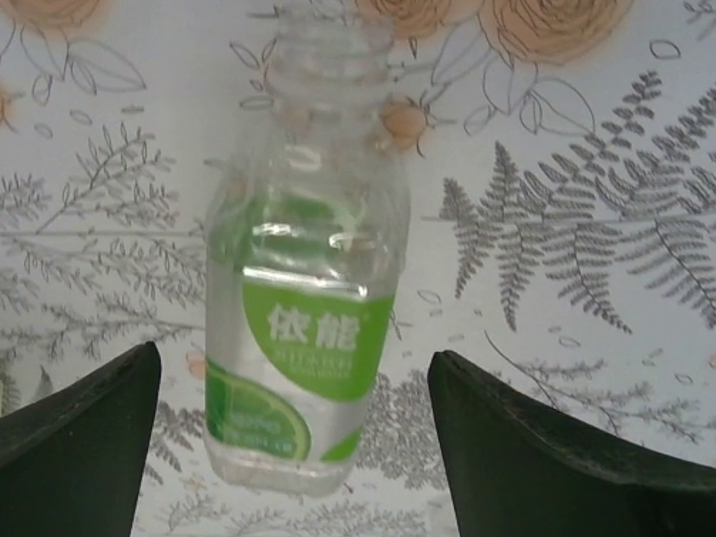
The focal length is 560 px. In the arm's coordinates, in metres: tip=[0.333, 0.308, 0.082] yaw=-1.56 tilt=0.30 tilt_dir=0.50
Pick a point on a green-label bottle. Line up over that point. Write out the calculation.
Green-label bottle: at (301, 232)
Where the gripper would land: (300, 330)
Gap right in the picture ~ -0.002 m
Gap up in the picture ~ 0.026 m
Picture right, in the arm's axes = (cos(yaw), sin(yaw)) = (cos(-1.56), sin(-1.56)) = (0.011, -1.000)
Picture up, in the arm's axes = (-sin(yaw), cos(yaw)) = (1.000, 0.011)
Move = gap right * picture right + gap up * picture up = -0.002 * (0.011, -1.000) + 0.026 * (1.000, 0.011) = (0.026, 0.002) m
Target = tip + move = (0.333, 0.308) + (0.026, 0.002) = (0.359, 0.310) m
Length of the move = sqrt(0.026**2 + 0.002**2) = 0.026 m
Lined up already (within 0.02 m)? 0.026 >= 0.02, so no
